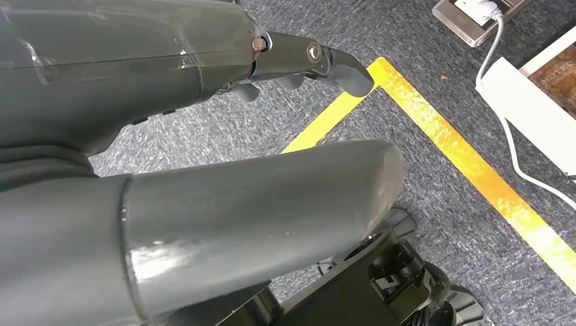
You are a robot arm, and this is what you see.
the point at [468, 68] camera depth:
666mm
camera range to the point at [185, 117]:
1057mm
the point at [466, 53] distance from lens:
669mm
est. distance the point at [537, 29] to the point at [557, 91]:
149mm
